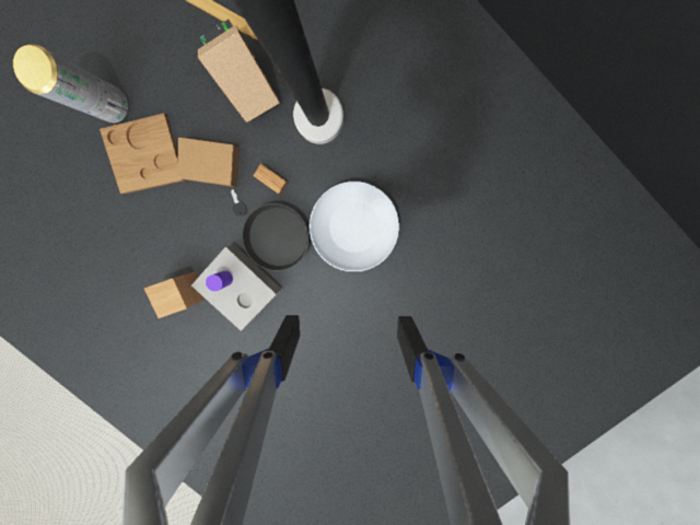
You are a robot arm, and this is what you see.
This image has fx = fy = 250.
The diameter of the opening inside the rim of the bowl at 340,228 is 161mm.
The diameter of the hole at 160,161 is 29mm.
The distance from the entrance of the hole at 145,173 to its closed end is 6mm.
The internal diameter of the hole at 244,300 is 32mm.
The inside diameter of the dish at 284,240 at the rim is 129mm.
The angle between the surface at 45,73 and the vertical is 89°.
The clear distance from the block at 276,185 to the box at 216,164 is 37mm.
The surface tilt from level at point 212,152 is 0°.
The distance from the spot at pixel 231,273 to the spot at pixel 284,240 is 123mm.
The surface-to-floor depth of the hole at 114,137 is 6mm.
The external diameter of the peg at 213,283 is 32mm.
